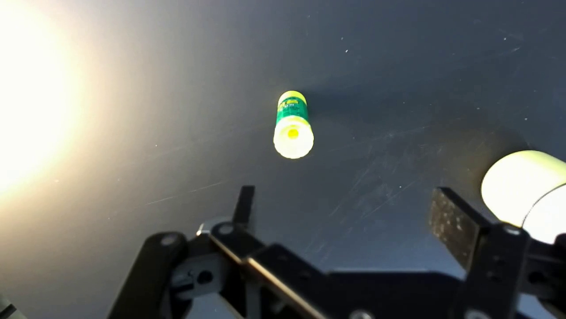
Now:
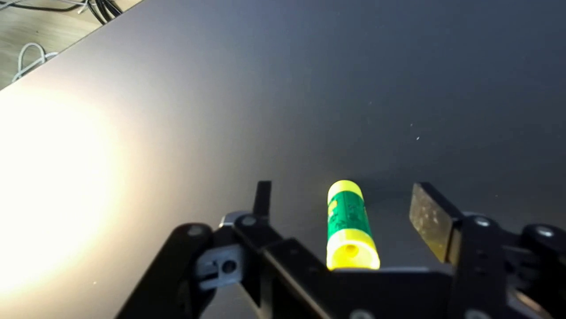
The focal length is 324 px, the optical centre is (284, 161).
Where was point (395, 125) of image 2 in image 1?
[329, 38]
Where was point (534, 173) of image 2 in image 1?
[433, 85]
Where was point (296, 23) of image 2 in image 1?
out of view
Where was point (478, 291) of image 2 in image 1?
on the gripper
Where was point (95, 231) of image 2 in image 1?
[52, 131]
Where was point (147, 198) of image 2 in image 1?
[104, 100]
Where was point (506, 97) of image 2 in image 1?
[418, 18]
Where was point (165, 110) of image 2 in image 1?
[116, 13]
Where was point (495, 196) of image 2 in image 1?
[403, 103]
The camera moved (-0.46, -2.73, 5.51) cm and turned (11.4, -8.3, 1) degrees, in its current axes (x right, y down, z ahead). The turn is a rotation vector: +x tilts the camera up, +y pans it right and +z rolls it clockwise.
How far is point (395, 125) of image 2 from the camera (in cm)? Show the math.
Same point in image 1: (329, 38)
Lens distortion: small
With the camera's turn undone = (329, 38) rotated by (-11.4, 8.3, -1) degrees = (373, 104)
Shift in x = 373 - 395 = -22 px
Pixels from centre = 373 - 284 = 89 px
Depth = (focal length · move right - pixels from centre · move ahead) / shift = (324 · (-0.46) - 89 · 5.51) / (-22) = (-149.04 - 490.39) / (-22) = -639.43 / (-22) = 29.1 cm
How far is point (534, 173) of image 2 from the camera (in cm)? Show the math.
Same point in image 1: (433, 85)
Lens distortion: small
With the camera's turn undone = (433, 85) rotated by (-11.4, 8.3, -1) degrees = (488, 144)
Shift in x = 488 - 534 = -46 px
Pixels from centre = 488 - 284 = 204 px
Depth = (focal length · move right - pixels from centre · move ahead) / shift = (324 · (-0.46) - 204 · 5.51) / (-46) = (-149.04 - 1124.04) / (-46) = -1273.08 / (-46) = 27.7 cm
